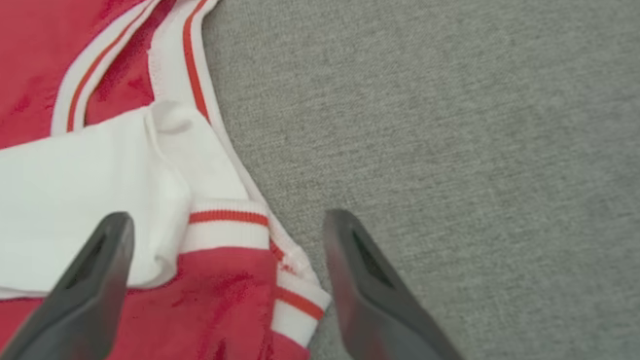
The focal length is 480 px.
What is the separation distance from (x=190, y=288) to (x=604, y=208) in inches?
4.35

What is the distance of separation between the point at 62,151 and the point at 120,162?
0.076ft

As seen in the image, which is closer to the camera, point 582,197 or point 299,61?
point 582,197

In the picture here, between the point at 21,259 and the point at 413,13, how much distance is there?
0.16 meters

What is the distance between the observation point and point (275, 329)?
4.86 inches

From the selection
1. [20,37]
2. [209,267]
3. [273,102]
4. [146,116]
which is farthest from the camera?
[20,37]

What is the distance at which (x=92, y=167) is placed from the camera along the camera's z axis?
13.8cm

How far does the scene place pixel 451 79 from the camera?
169mm

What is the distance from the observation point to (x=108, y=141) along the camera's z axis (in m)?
0.14

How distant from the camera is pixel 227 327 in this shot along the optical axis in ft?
0.40

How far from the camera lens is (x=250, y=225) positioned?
0.415 feet

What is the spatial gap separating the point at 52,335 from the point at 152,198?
63 millimetres

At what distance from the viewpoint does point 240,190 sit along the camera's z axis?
0.14m

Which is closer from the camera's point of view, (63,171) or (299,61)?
(63,171)

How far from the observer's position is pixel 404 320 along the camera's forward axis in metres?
0.08

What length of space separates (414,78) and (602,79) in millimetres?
53

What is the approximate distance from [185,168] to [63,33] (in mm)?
109

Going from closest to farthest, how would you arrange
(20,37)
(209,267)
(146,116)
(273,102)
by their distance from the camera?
(209,267) → (146,116) → (273,102) → (20,37)

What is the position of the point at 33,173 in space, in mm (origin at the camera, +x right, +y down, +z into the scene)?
(-91, -2, 139)

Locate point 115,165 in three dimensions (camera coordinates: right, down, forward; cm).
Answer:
(-6.2, -0.4, 13.7)

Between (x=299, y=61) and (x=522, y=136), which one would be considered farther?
(x=299, y=61)

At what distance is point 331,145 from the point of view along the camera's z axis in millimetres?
159

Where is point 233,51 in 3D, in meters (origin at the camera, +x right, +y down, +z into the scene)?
(-0.034, -0.051, 0.187)
